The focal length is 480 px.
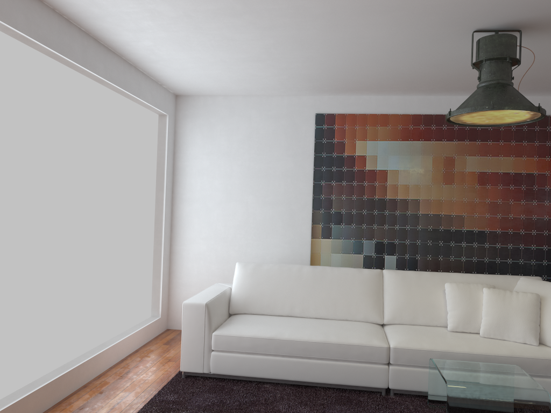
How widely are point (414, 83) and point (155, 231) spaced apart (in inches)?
115

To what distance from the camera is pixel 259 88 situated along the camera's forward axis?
15.4 ft

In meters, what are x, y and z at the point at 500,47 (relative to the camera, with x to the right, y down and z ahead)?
(1.37, -0.97, 2.90)

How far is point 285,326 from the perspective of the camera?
12.2 ft

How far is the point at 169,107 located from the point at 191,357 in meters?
2.59

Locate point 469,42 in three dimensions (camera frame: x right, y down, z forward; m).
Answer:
(1.32, -1.12, 3.26)

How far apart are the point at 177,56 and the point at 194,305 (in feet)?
6.41

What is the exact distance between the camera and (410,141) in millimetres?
4769

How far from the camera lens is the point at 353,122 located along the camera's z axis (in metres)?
4.85

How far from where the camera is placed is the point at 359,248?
4.83 meters

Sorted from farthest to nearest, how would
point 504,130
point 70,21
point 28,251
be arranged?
point 28,251, point 504,130, point 70,21

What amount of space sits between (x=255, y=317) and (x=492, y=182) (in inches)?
104

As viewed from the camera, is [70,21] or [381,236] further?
[381,236]

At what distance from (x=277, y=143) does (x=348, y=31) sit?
6.38 feet

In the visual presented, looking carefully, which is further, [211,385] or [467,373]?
[211,385]

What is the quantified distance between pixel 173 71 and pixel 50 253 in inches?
128

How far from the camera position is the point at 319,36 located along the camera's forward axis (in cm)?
324

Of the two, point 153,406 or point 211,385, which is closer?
point 153,406

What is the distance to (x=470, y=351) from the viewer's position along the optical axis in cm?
332

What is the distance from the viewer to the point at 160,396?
10.7 ft

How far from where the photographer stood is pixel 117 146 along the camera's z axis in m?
6.47

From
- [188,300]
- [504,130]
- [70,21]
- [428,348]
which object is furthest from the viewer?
[504,130]

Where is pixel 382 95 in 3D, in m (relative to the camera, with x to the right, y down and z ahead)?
(1.08, -1.12, 4.80)
